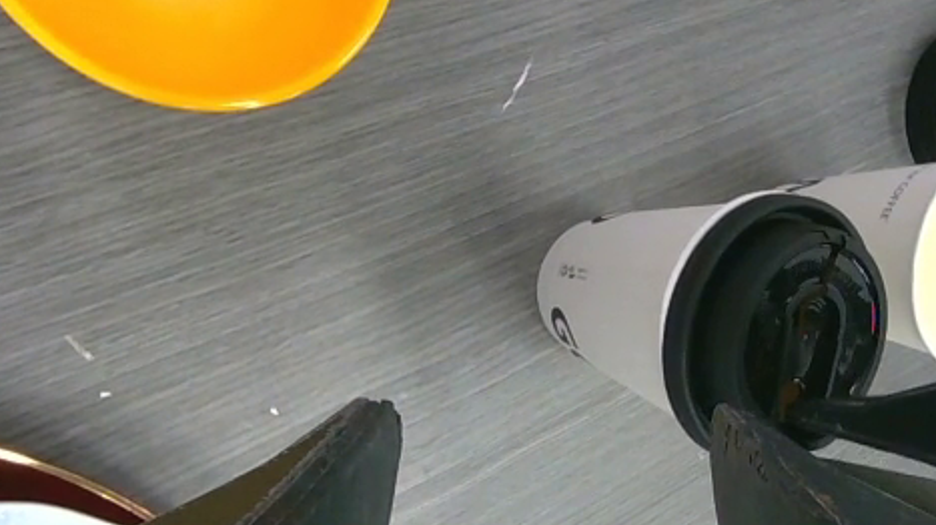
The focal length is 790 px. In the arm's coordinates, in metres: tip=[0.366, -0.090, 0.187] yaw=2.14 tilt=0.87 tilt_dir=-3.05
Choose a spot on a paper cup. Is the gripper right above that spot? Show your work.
Paper cup: pixel (618, 305)
Going straight down, the gripper lands at: (339, 313)
Gap right in the image: about 0.072 m
Gap up in the image: about 0.007 m
Image right, in the arm's axes = (cos(yaw), sin(yaw)) = (cos(2.14), sin(2.14)) = (-0.539, 0.842)
Image up, in the arm's axes = (-sin(yaw), cos(yaw)) = (-0.842, -0.539)
Move = gap right * image right + gap up * image up = 0.072 * (-0.539, 0.842) + 0.007 * (-0.842, -0.539) = (-0.045, 0.057) m
Goal = tip + move = (0.366, -0.090) + (-0.045, 0.057) = (0.321, -0.033) m
Length of the move = sqrt((-0.045)^2 + 0.057^2) = 0.073 m
Lined up (within 0.02 m)? 0.073 >= 0.02, so no
